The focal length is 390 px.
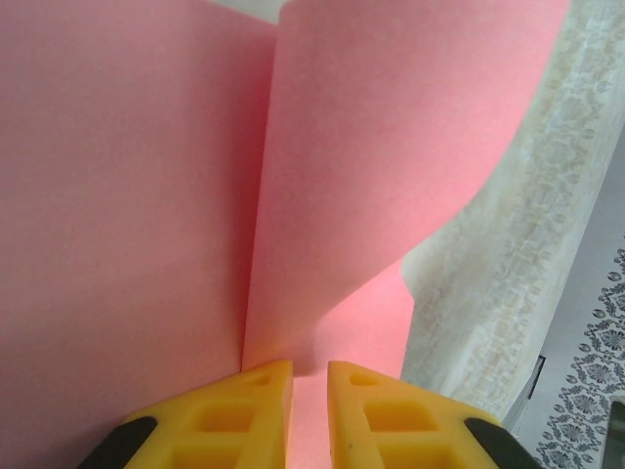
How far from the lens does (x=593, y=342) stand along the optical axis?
54.2 cm

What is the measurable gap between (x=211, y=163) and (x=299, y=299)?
0.110 ft

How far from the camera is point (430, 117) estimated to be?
2.91 inches

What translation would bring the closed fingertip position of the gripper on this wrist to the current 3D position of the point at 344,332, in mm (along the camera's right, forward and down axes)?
(9, 3, -10)

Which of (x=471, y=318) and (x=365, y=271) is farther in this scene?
(x=471, y=318)

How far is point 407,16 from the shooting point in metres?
0.063

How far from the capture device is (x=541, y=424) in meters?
0.620

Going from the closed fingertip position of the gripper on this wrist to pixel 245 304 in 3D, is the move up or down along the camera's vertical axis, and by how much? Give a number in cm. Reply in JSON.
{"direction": "up", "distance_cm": 2.2}

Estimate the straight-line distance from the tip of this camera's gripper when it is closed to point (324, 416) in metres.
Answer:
0.016

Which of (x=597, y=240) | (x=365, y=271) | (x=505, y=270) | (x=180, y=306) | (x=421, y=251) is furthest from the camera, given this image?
(x=597, y=240)

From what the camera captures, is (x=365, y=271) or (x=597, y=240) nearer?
(x=365, y=271)

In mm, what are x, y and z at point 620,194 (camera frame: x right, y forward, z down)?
(404, 488, -55)

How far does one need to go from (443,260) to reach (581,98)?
174mm

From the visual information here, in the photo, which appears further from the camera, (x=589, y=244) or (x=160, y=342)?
(x=589, y=244)

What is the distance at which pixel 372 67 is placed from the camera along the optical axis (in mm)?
65

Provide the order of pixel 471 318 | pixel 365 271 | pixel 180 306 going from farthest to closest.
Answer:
pixel 471 318, pixel 365 271, pixel 180 306

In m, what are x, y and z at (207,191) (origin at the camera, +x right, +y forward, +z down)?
(-0.016, 0.061, -0.007)

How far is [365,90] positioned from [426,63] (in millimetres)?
12

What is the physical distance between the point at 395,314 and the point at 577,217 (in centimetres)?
37.2

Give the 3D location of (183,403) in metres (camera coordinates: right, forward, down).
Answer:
(-0.022, 0.069, 0.030)

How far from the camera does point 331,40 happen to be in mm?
61

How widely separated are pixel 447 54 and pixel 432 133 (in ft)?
0.047

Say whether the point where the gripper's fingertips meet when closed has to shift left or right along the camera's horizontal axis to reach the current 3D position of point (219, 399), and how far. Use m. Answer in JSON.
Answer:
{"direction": "left", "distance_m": 0.017}

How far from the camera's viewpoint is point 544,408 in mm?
611

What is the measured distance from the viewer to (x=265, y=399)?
7.0 cm

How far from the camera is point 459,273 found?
168mm
